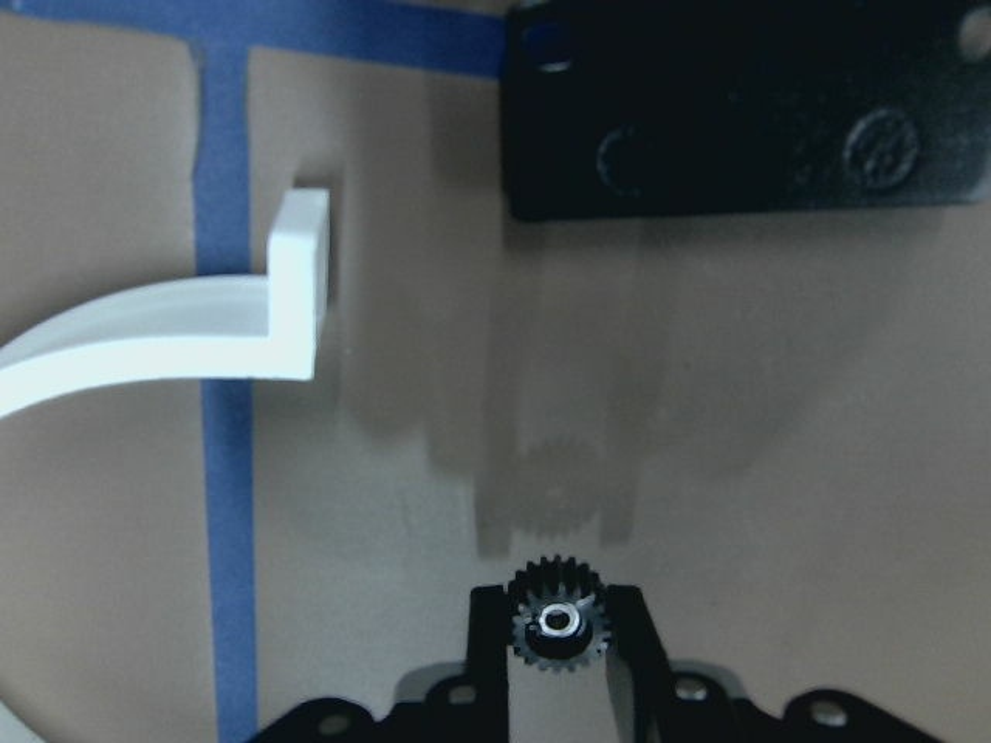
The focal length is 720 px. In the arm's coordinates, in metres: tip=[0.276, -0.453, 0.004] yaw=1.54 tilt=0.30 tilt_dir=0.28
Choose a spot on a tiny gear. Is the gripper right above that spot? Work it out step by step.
Tiny gear: at (555, 596)
Where the gripper would land: (555, 631)
Error right in the image ≈ -0.001 m
Error up in the image ≈ 0.015 m
Image right, in the arm's axes = (cos(yaw), sin(yaw)) = (cos(1.54), sin(1.54)) = (0.031, 1.000)
Image up, in the arm's axes = (-sin(yaw), cos(yaw)) = (-1.000, 0.031)
Move = error right * image right + error up * image up = -0.001 * (0.031, 1.000) + 0.015 * (-1.000, 0.031) = (-0.015, -0.001) m
Goal = tip + move = (0.276, -0.453) + (-0.015, -0.001) = (0.261, -0.454) m
Distance to move = sqrt((-0.015)^2 + (-0.001)^2) = 0.015 m
Lined up (within 0.02 m)? 0.015 < 0.02, so yes
